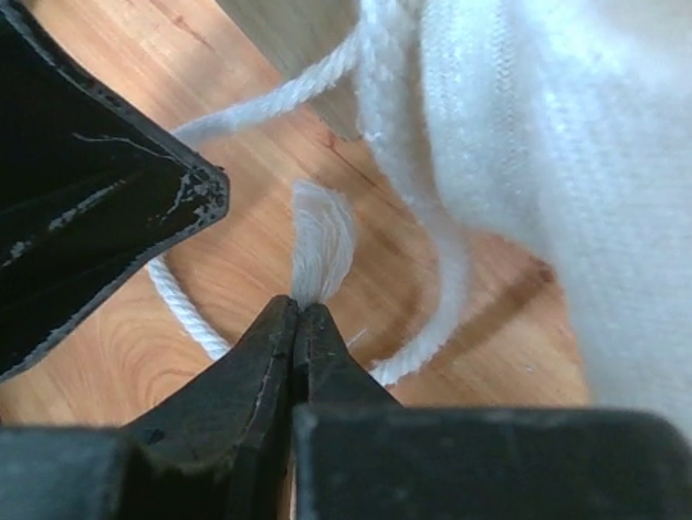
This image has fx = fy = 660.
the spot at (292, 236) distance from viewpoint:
0.201 m
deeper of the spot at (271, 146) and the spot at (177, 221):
The spot at (271, 146)
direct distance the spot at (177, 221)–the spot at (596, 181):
0.111 m
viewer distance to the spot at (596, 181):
0.062 m
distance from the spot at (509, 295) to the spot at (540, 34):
0.125 m
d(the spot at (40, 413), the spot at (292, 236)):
0.105 m
